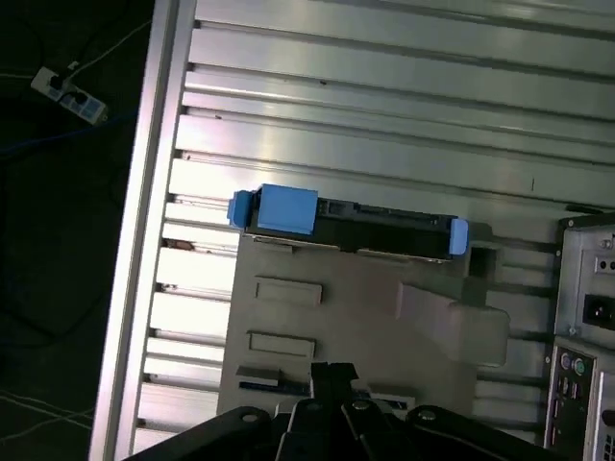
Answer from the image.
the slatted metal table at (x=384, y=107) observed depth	341 mm.
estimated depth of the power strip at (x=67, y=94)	1129 mm.
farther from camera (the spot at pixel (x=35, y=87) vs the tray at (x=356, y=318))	The spot at pixel (x=35, y=87).
